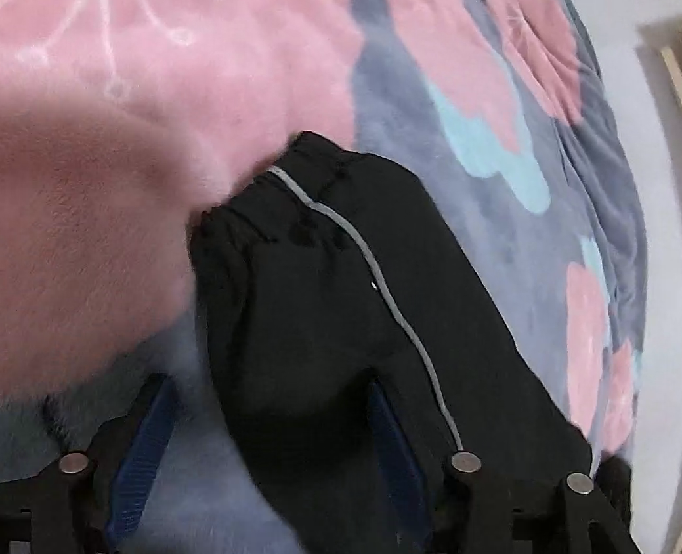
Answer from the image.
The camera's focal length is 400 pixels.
Operator: Checking: how far is pixel [335, 406] from my camera right now? Use cm. Write numbers in words.
Robot: twelve centimetres
Operator: which is deeper pixel [610, 374] or pixel [352, 473]
Robot: pixel [610, 374]
Operator: What is the depth separation between pixel [155, 93] and pixel [613, 303], the farther of the two? Use cm. Write numbers in words.
Robot: forty-six centimetres
